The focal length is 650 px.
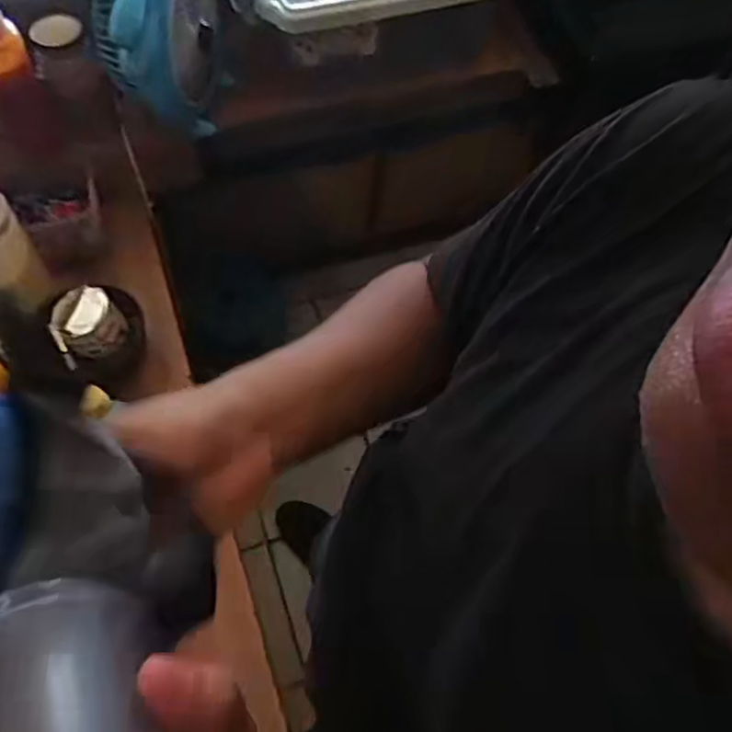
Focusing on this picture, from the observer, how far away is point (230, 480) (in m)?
0.322

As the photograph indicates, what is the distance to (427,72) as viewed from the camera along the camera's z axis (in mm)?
1018

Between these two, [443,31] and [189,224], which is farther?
[189,224]

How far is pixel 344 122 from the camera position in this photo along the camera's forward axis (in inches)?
42.86

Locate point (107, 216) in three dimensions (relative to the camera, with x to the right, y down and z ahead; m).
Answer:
(-0.380, -0.220, 0.961)

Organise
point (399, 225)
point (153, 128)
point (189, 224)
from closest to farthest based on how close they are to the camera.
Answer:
point (153, 128)
point (189, 224)
point (399, 225)

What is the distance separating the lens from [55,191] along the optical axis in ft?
3.140

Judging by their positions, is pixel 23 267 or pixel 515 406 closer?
pixel 515 406

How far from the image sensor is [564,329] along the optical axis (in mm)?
272

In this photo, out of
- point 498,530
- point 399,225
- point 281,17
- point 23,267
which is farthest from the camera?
point 399,225

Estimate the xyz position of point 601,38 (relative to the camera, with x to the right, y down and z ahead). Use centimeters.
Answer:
(38.3, -53.3, 106.4)

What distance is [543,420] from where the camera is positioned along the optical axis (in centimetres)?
26.1

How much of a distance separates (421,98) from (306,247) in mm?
712

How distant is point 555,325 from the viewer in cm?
27.7

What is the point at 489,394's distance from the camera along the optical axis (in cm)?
30.1

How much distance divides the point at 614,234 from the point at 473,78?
87.7 centimetres

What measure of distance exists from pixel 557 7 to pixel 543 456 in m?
0.992

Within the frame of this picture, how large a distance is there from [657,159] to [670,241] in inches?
1.60

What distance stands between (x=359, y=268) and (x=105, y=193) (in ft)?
2.852

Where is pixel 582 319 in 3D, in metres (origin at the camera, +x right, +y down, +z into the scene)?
(0.088, -0.019, 0.267)

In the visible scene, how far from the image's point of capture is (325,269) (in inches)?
68.16

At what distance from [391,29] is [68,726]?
957 mm
